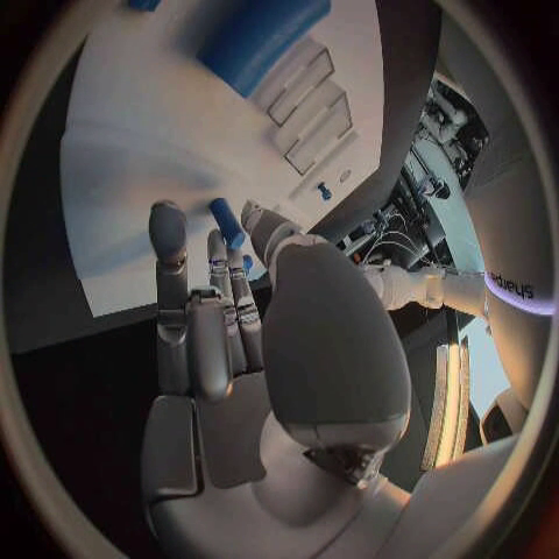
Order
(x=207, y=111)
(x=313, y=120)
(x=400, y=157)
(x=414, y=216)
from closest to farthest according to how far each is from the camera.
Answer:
(x=207, y=111)
(x=313, y=120)
(x=400, y=157)
(x=414, y=216)

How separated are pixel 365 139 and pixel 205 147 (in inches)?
8.20

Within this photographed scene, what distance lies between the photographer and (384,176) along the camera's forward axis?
323mm

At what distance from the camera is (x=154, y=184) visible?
88 millimetres

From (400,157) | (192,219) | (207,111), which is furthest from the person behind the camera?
(400,157)

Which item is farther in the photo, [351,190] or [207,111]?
[351,190]

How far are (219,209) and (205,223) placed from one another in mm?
42

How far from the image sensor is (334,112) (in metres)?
0.096

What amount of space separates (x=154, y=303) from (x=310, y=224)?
1.070 feet

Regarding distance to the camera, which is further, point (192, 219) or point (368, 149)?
point (368, 149)

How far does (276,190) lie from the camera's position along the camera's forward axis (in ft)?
0.592

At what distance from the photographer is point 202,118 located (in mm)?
75

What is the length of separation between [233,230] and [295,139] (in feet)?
0.258

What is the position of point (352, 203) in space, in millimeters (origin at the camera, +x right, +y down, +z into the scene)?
(195, -152, 358)

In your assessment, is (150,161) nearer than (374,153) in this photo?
Yes

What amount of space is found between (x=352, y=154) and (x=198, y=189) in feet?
0.674

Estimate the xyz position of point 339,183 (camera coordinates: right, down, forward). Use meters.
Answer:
(0.105, -0.125, 0.231)

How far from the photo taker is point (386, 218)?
107.5 centimetres

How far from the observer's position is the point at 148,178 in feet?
0.269

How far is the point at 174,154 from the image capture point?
0.082 metres

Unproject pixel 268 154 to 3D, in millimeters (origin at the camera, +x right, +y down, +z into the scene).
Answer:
(-7, -93, 130)

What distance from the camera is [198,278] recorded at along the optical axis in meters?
0.246

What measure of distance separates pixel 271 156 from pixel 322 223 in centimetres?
25.2
